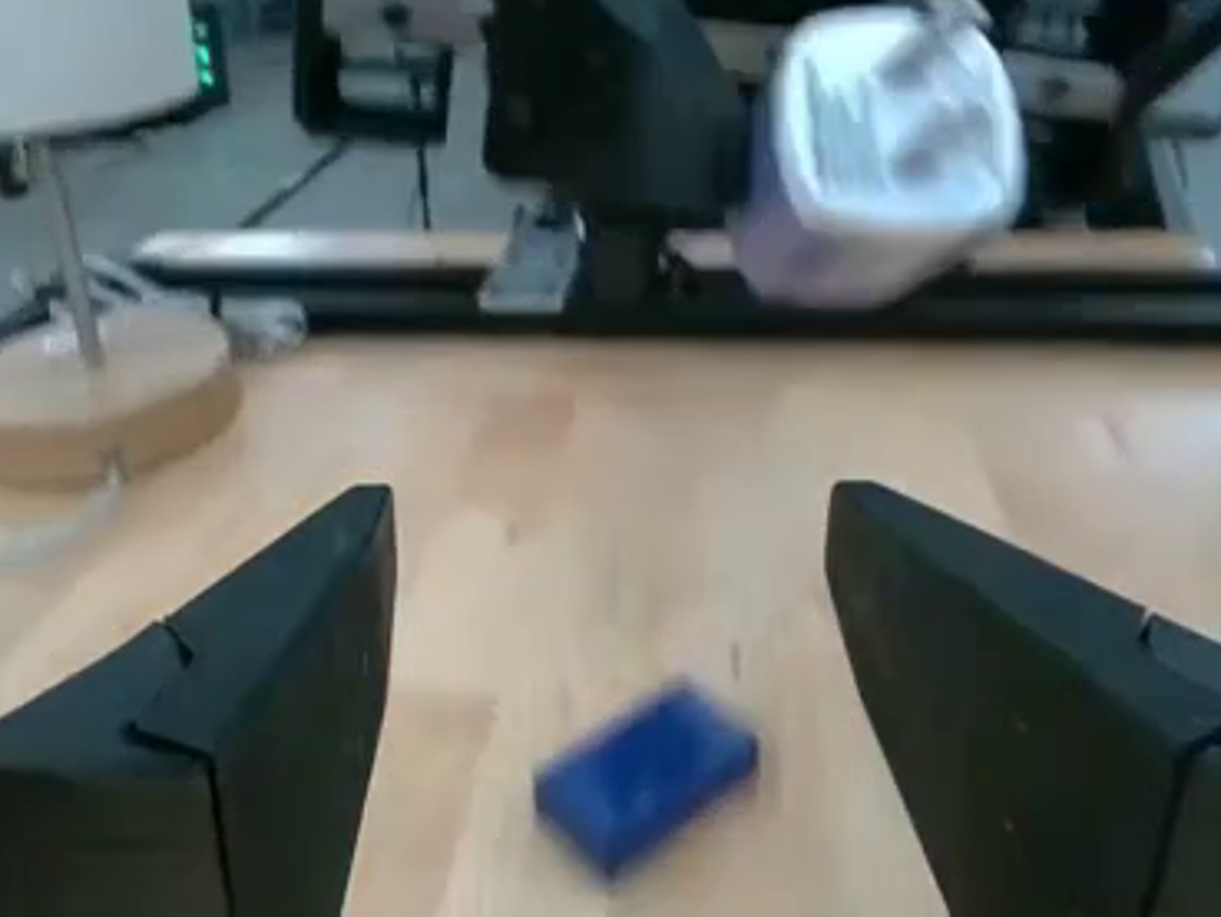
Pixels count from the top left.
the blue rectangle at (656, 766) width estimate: 3 cm.
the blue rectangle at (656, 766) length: 6 cm.
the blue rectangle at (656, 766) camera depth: 31 cm.
